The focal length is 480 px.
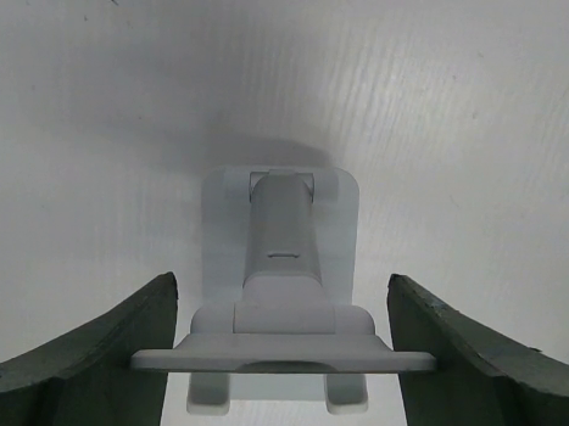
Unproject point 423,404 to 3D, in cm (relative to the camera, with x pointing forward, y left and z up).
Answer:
(10.8, -3.2, -4.4)

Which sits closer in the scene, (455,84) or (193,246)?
(455,84)

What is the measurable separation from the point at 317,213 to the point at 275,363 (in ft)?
0.439

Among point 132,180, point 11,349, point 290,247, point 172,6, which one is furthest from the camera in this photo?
point 11,349

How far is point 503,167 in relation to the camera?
0.744 feet

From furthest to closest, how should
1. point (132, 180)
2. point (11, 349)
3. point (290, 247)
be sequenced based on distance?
point (11, 349) → point (132, 180) → point (290, 247)

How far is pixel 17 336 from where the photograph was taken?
24.5cm

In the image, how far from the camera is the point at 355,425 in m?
0.281

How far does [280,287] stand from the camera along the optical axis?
13.8cm

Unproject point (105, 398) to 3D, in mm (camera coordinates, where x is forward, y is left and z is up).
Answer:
(86, 33, -34)

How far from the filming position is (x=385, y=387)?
0.271 metres

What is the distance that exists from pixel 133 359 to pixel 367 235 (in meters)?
0.157

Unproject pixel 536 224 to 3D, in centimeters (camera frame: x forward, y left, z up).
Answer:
(23.9, -12.8, -0.6)

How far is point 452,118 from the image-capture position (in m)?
0.216

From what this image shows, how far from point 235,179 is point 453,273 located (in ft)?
0.405

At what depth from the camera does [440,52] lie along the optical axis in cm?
20.6

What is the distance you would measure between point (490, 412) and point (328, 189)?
5.97 inches

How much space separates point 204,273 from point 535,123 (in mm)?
172

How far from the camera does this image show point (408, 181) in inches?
8.90

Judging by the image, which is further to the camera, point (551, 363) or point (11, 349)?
point (11, 349)

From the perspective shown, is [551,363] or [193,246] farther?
[193,246]

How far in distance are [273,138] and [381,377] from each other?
0.495ft

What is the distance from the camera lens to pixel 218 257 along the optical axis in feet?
0.768
